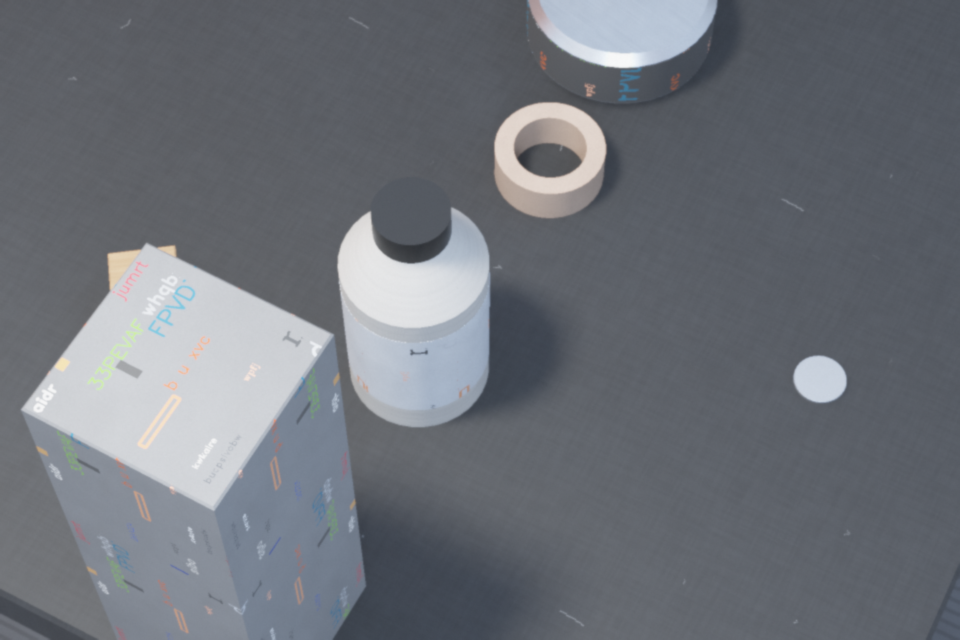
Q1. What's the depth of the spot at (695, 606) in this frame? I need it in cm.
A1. 80.3 centimeters

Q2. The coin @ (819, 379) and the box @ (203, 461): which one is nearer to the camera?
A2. the box

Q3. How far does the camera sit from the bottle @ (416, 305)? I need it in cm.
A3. 76.9 centimeters

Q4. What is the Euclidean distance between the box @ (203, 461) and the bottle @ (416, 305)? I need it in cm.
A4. 17.4 centimeters

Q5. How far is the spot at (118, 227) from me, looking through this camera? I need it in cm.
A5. 89.3 centimeters

